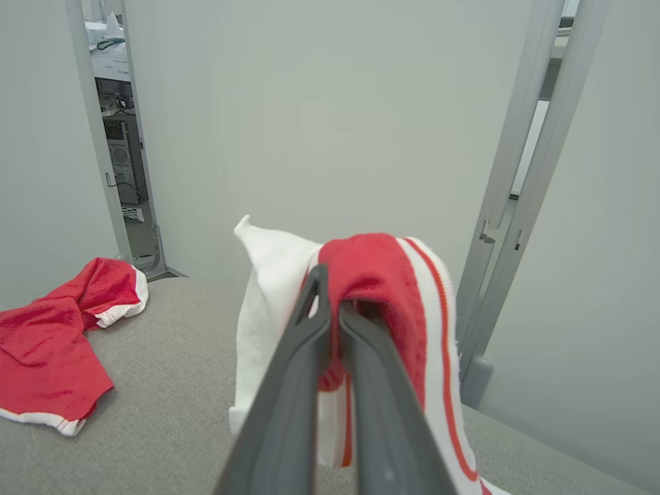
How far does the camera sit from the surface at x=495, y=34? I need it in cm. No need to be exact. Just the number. 47
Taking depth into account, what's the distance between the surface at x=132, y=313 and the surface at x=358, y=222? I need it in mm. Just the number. 422
